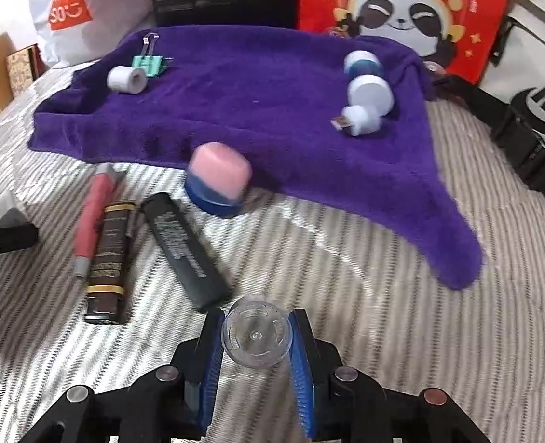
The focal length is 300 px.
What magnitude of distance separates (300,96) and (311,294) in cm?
17.9

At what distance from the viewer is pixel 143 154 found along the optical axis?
19.3 cm

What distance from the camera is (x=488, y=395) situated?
0.109 meters

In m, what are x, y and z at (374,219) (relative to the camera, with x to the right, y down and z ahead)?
(0.061, -0.002, 0.172)

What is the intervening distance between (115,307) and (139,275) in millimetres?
25

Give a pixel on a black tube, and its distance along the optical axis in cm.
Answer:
(185, 254), 14.8 cm

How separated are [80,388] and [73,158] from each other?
22.3 centimetres

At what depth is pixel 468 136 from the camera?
0.241 metres

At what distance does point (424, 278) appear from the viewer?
152 mm

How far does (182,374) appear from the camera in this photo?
0.239 feet

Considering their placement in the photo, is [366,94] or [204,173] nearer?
[204,173]

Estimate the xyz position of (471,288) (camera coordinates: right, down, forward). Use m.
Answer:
(0.122, 0.038, 0.148)

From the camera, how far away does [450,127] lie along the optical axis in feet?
0.807

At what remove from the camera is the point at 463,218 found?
0.465 ft

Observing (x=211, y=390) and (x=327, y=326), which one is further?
(x=327, y=326)

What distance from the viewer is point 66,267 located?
0.153 m

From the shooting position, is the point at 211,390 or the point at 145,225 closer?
the point at 211,390

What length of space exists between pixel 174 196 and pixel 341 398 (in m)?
0.156
